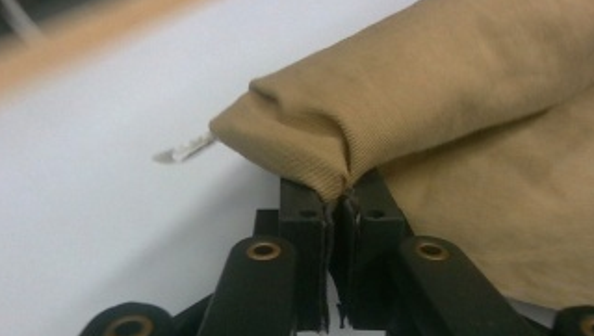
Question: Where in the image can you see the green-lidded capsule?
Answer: Not found

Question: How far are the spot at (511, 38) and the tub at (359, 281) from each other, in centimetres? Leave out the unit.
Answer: Not in view

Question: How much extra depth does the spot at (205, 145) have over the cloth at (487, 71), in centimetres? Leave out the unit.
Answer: 9.5

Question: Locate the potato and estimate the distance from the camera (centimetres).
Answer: Not in this picture

